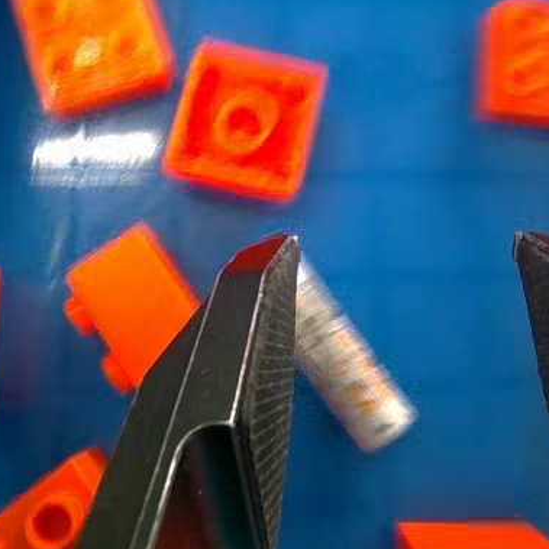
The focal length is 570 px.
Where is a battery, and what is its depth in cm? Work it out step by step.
Position in the image: (352, 367)
Edges: (307, 378), (362, 338)
Apparent size = √((362 - 307)² + (378 - 338)²) = 68 px
Actual size ≈ 1.6 cm
Depth = focal length · actual size / apparent size = 570 · 1.6 / 68 = 13.4 cm
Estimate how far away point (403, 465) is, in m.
0.133
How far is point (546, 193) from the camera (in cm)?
15.5
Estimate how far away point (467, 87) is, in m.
0.160
